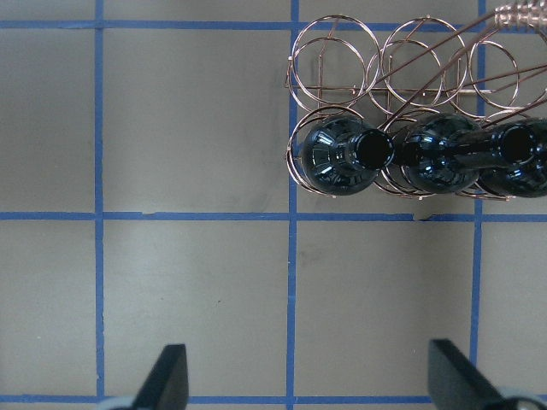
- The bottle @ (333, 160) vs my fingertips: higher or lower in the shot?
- Higher.
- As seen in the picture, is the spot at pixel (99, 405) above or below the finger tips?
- Below.
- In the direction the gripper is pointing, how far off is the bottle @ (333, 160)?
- About 0.160 m.
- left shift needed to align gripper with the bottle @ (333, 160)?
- No.
